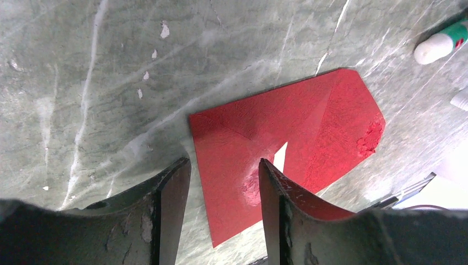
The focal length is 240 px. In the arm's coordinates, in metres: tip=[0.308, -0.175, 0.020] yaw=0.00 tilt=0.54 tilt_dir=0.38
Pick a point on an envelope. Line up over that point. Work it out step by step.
Envelope: at (314, 118)
Where the gripper would land: (216, 152)
Offset right in the picture: about 0.085 m
Offset up in the picture: about -0.002 m
Picture right, in the arm's axes = (cos(yaw), sin(yaw)) = (cos(0.00), sin(0.00)) = (1.000, 0.000)
Picture up, in the arm's axes = (-sin(yaw), cos(yaw)) = (0.000, 1.000)
Move = offset right * picture right + offset up * picture up = 0.085 * (1.000, 0.000) + (-0.002) * (0.000, 1.000) = (0.085, -0.002) m
Goal = tip + move = (0.308, -0.175) + (0.085, -0.002) = (0.393, -0.177) m
Distance to move = sqrt(0.085^2 + (-0.002)^2) = 0.085 m
Lined up to begin with (within 0.02 m)? 0.085 >= 0.02, so no
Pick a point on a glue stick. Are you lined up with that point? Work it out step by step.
Glue stick: at (446, 41)
Where the gripper would land: (216, 152)
Offset right in the picture: about 0.194 m
Offset up in the picture: about 0.047 m
Picture right, in the arm's axes = (cos(yaw), sin(yaw)) = (cos(0.00), sin(0.00)) = (1.000, 0.000)
Picture up, in the arm's axes = (-sin(yaw), cos(yaw)) = (0.000, 1.000)
Move = offset right * picture right + offset up * picture up = 0.194 * (1.000, 0.000) + 0.047 * (0.000, 1.000) = (0.194, 0.047) m
Goal = tip + move = (0.308, -0.175) + (0.194, 0.047) = (0.502, -0.128) m
Distance to move = sqrt(0.194^2 + 0.047^2) = 0.200 m
Lined up (within 0.02 m)? 0.200 >= 0.02, so no
